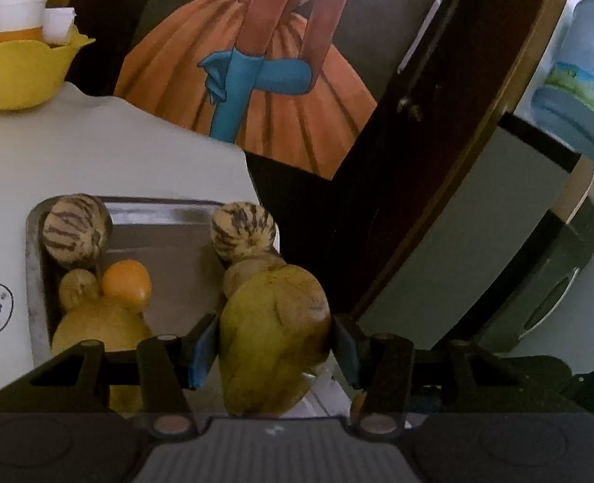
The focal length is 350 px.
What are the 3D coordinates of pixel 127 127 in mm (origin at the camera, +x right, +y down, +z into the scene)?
(-227, -154, 420)

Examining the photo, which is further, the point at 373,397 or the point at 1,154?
the point at 1,154

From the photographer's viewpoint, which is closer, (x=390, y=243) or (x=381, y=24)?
(x=381, y=24)

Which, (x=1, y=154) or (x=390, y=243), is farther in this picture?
(x=390, y=243)

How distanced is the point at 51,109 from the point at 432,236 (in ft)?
2.58

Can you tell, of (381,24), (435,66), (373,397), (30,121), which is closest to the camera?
(373,397)

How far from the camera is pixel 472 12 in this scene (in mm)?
716

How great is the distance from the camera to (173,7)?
574 millimetres

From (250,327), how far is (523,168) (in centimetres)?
69.0

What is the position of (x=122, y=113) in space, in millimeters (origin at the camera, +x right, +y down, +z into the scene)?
(-253, -188, 447)

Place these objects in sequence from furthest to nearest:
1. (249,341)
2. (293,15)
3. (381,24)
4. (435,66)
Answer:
(435,66) → (381,24) → (293,15) → (249,341)

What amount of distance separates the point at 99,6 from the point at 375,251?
2.950ft

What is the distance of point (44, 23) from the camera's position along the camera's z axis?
0.959 ft

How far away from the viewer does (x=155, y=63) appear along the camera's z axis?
0.64 m

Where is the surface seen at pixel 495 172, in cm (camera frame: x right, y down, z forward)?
(42.7, -14.6, 66.1)

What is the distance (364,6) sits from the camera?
2.208 feet

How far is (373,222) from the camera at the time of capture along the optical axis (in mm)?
959

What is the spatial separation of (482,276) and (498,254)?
56mm

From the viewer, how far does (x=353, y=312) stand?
96.4 cm

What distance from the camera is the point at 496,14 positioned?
2.142 ft

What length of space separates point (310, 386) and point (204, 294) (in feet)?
0.45

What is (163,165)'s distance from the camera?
0.39 meters

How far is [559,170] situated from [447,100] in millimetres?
366
